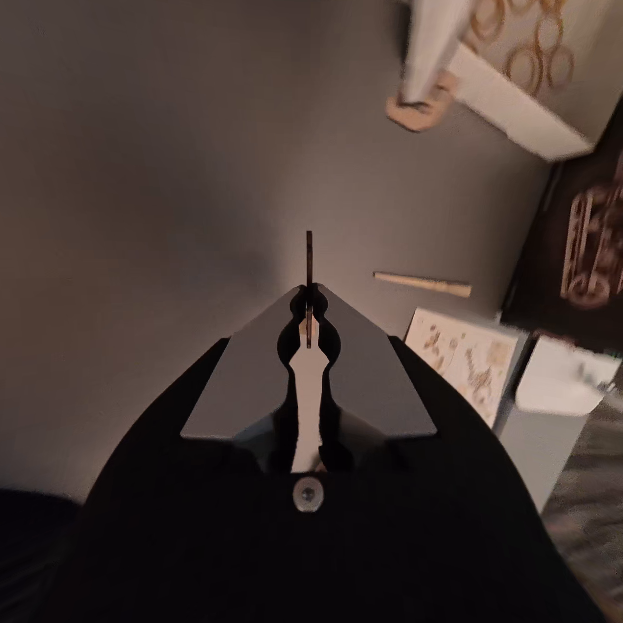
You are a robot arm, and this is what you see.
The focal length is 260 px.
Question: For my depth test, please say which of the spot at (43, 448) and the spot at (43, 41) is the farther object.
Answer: The spot at (43, 448).

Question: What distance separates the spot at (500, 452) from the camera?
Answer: 6.1 centimeters.

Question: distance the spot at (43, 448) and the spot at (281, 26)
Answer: 31.8 centimeters.

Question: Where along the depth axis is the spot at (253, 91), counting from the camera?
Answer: 16.6 centimeters.

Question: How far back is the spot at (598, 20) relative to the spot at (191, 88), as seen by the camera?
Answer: 5.9 centimeters.

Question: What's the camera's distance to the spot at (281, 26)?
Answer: 16.1 centimeters.

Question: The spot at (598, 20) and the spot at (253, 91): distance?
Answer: 29.7 centimeters.

